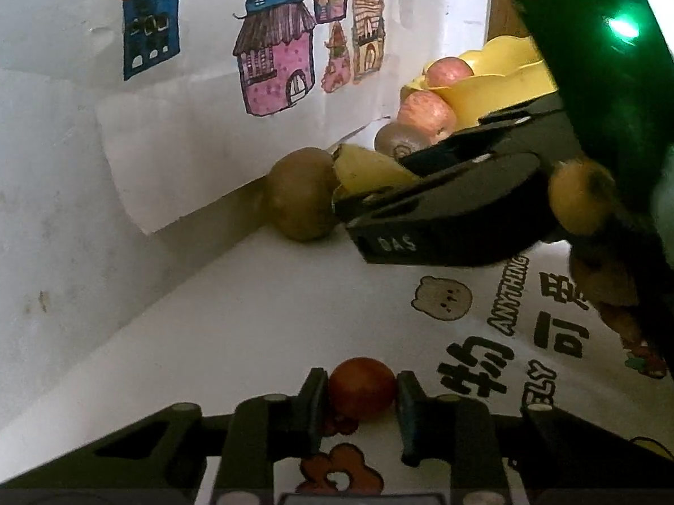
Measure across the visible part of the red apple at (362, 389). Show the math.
Real size ≈ 2.3 cm
Opposite edges: (362, 357), (362, 419)
Apparent size = 419 - 357 = 62 px
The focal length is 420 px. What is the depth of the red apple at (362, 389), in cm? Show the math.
Depth = focal length * real size / apparent size = 420 * 2.3 / 62 = 15.6 cm
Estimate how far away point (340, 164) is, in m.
0.23
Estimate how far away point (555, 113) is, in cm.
16.0
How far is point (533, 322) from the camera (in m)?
0.22
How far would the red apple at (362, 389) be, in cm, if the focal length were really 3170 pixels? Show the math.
Depth = focal length * real size / apparent size = 3170 * 2.3 / 62 = 117.6 cm
